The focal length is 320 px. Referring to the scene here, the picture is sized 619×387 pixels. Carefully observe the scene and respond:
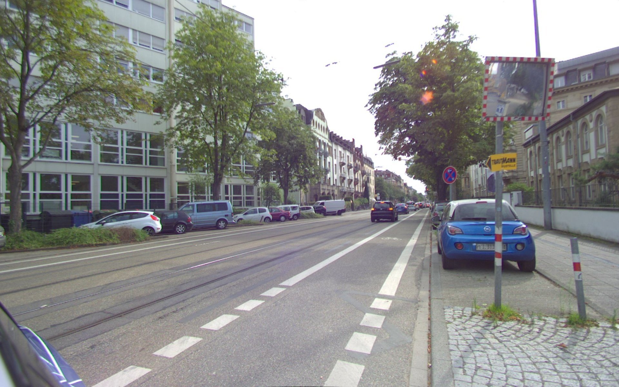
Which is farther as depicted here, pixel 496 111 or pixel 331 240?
pixel 331 240

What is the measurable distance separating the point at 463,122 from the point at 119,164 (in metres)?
29.4

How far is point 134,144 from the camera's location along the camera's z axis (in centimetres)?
3009

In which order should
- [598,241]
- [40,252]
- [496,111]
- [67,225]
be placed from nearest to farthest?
[496,111]
[598,241]
[40,252]
[67,225]

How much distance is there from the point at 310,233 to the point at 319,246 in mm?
7108

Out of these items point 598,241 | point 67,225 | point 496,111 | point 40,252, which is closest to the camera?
point 496,111

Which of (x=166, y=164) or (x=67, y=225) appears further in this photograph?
(x=166, y=164)

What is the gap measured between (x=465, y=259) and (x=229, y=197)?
4005 centimetres

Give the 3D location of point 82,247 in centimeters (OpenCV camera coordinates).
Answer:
(-909, 221, 1317)

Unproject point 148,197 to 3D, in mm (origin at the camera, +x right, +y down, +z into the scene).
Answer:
(-13360, 462, 27423)

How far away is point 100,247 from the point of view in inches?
537

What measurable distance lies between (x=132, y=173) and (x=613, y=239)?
2926cm

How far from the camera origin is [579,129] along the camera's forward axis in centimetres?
2531

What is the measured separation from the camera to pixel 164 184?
28.6 metres

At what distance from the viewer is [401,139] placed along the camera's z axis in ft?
111

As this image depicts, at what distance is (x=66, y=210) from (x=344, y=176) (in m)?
61.3

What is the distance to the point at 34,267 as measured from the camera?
1070 cm

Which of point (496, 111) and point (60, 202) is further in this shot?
point (60, 202)

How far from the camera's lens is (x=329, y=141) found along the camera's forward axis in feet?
243

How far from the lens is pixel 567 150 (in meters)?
27.7

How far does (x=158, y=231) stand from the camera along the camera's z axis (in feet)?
54.6

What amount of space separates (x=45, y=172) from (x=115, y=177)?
4.42 meters

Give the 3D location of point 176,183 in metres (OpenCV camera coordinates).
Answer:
(-13.19, -0.86, 32.97)
